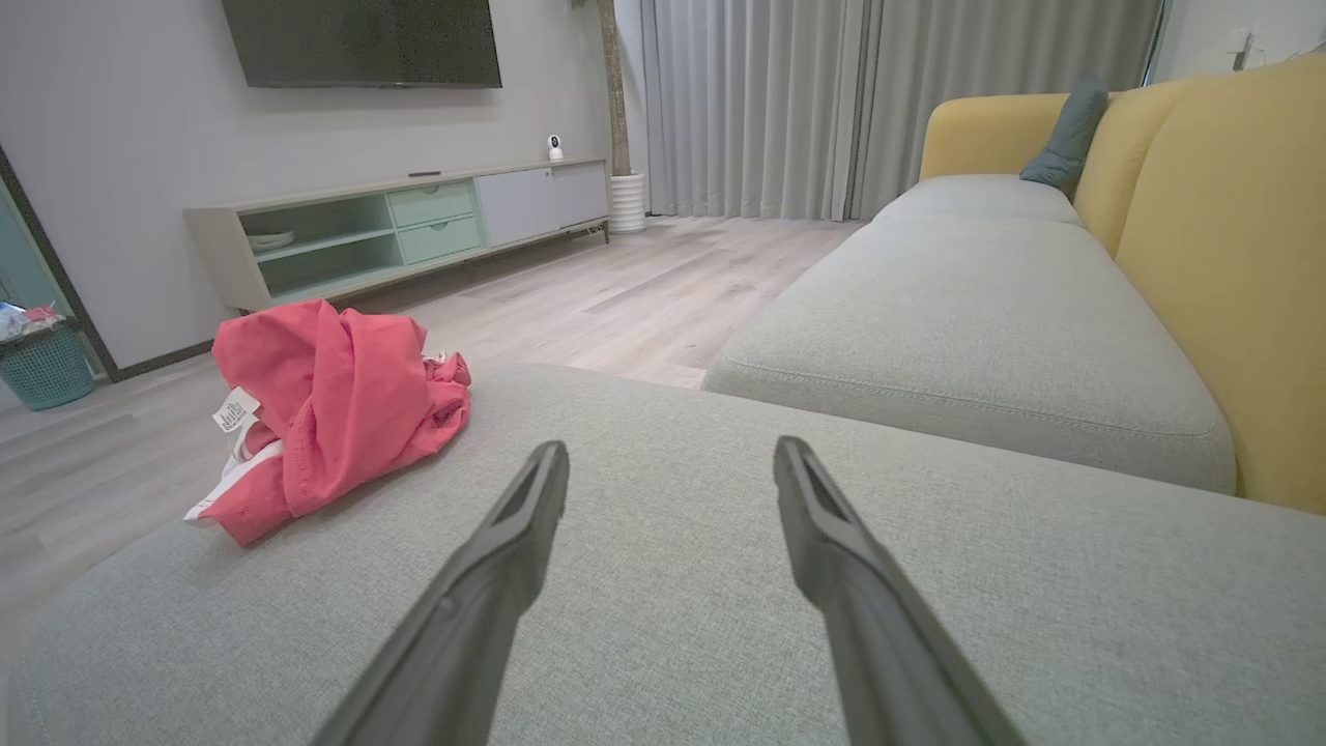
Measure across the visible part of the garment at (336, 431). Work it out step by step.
Actual span ≈ 17.6 cm
Endpoints: (217, 412), (439, 449)
Apparent span = √((439 - 217)² + (449 - 412)²) = 225 px
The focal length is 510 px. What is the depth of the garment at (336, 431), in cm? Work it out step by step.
Distance from the camera = focal length · actual span / apparent span = 510 · 17.6 / 225 = 39.9 cm
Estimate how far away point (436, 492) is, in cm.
37.4
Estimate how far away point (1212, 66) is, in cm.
160.0
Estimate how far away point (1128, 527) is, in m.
0.292
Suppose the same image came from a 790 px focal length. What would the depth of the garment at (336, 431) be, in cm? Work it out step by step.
Distance from the camera = focal length · actual span / apparent span = 790 · 17.6 / 225 = 61.8 cm
